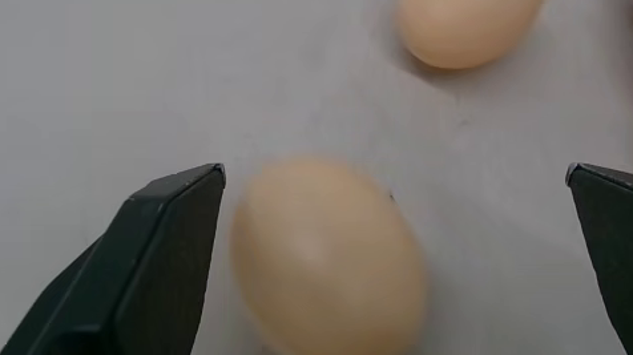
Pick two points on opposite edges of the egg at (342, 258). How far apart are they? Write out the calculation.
Actual size ≈ 3.9 cm
Edge pixels: (247, 306), (409, 226)
Size in the image = √((409 − 247)² + (306 − 226)²) = 181 px
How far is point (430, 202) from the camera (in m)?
0.147
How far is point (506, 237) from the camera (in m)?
0.143
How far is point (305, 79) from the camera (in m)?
0.161
